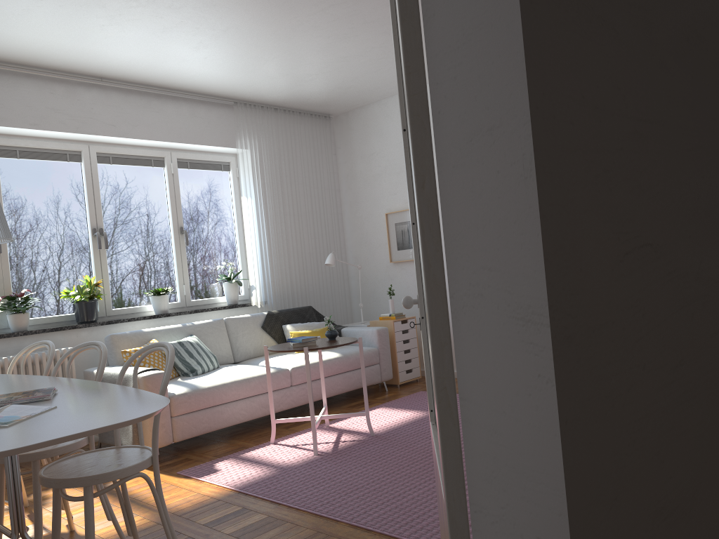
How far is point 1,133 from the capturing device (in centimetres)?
475

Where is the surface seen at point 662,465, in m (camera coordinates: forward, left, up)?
(0.69, -0.34, -0.21)

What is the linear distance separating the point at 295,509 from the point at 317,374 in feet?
6.87

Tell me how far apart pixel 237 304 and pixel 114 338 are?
1384 millimetres

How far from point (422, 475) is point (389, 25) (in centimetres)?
317

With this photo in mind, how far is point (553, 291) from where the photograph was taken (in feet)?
1.75

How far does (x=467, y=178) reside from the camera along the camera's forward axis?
57 centimetres

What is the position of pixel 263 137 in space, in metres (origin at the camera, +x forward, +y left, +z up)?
(6.19, 0.95, 1.42)

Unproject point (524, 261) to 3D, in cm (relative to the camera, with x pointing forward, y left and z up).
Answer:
(54, -14, 2)

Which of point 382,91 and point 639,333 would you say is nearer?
point 639,333

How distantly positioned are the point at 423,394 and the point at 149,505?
106 inches

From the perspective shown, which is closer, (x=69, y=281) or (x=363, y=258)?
(x=69, y=281)

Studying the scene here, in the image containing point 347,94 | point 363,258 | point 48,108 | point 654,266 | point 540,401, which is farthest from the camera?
point 363,258

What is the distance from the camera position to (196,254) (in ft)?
19.6

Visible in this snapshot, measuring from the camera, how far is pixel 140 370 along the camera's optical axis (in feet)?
13.6

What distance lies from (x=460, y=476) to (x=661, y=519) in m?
0.26

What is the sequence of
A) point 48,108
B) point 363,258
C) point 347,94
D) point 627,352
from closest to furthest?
point 627,352 → point 48,108 → point 347,94 → point 363,258

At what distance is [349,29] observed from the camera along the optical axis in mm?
4573

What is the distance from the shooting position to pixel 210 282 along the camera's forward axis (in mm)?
6052

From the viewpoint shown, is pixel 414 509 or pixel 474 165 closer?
pixel 474 165

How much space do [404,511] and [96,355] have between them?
314 centimetres

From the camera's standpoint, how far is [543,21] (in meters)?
0.55

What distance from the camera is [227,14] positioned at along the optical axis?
13.5 ft
